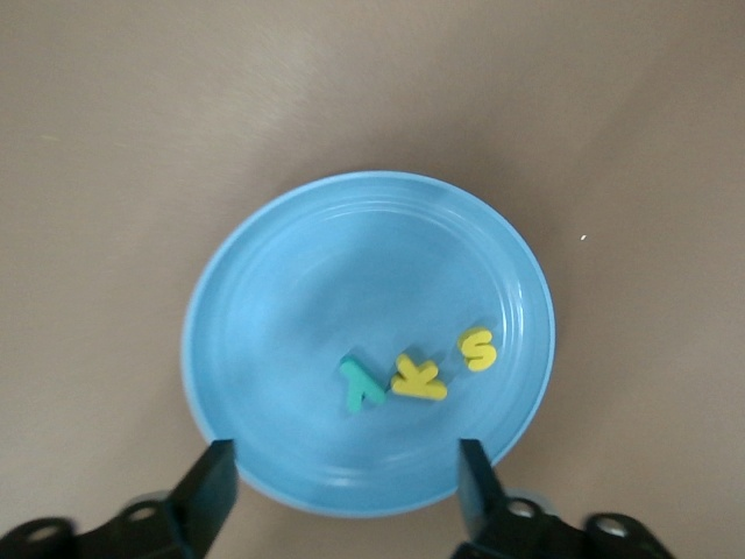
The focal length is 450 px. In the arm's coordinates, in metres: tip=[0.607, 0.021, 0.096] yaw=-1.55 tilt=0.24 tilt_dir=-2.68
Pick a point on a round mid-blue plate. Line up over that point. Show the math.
Round mid-blue plate: pixel (374, 267)
Where the gripper would land: (340, 345)
Offset right in the picture ≈ 0.021 m
Offset up in the picture ≈ 0.045 m
Picture right, in the arm's axes = (cos(yaw), sin(yaw)) = (cos(-1.55), sin(-1.55)) = (0.021, -1.000)
Picture up, in the arm's axes = (-sin(yaw), cos(yaw)) = (1.000, 0.021)
Move = offset right × picture right + offset up × picture up = 0.021 × (0.021, -1.000) + 0.045 × (1.000, 0.021) = (0.045, -0.020) m
Goal = tip + move = (0.607, 0.021) + (0.045, -0.020) = (0.652, 0.001) m
Distance to move = √(0.045² + (-0.020)²) = 0.049 m
Lined up already (within 0.02 m)? 0.049 ≥ 0.02, so no
